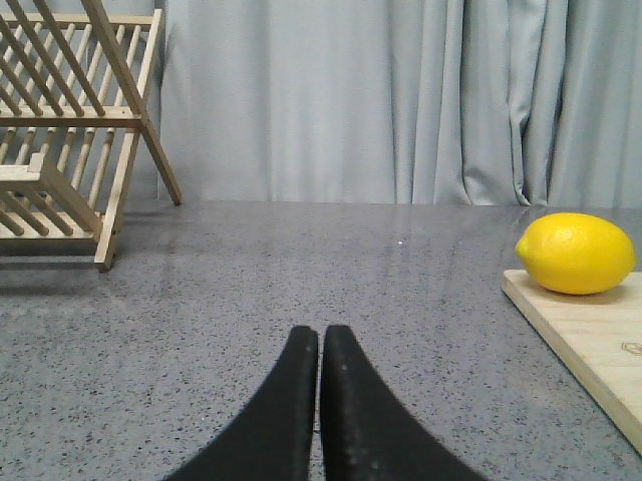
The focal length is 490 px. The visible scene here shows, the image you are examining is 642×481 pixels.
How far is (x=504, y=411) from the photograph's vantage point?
28.8 centimetres

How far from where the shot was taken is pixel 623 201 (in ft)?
2.618

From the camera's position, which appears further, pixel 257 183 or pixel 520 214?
pixel 257 183

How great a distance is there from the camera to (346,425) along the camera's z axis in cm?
7.5

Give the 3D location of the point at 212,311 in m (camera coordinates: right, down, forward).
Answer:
(-0.091, 0.075, 0.410)

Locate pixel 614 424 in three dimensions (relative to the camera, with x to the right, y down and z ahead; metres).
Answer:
(0.163, 0.113, 0.277)

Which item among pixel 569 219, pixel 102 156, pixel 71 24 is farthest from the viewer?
pixel 71 24

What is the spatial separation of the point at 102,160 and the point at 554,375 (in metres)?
0.491

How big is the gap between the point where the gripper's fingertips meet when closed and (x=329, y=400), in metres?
0.023

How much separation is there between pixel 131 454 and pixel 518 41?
27.19 inches

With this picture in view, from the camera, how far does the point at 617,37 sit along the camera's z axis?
29.25 inches

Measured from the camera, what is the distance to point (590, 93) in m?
0.733

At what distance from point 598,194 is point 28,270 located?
794 mm

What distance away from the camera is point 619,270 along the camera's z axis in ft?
1.230

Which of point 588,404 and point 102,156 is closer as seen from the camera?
point 588,404

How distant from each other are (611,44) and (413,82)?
0.293 metres

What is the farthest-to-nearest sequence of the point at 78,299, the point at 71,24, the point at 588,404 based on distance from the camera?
the point at 71,24 → the point at 78,299 → the point at 588,404

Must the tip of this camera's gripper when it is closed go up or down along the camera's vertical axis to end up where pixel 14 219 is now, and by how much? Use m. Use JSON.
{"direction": "up", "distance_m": 0.034}

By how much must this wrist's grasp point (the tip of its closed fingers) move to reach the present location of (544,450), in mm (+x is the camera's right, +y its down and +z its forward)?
(115, 86, 141)

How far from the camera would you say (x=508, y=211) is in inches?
28.96

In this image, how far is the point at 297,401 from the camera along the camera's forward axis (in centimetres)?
8.0

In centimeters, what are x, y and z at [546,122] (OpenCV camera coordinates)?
(33.0, -14.4, 73.3)

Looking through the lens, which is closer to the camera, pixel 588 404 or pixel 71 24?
pixel 588 404

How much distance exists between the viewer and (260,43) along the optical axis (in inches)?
28.99

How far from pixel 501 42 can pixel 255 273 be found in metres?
0.485

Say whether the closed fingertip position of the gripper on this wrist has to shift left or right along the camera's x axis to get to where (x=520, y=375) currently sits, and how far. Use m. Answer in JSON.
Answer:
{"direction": "right", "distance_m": 0.129}

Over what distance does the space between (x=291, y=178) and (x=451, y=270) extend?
1.180 feet
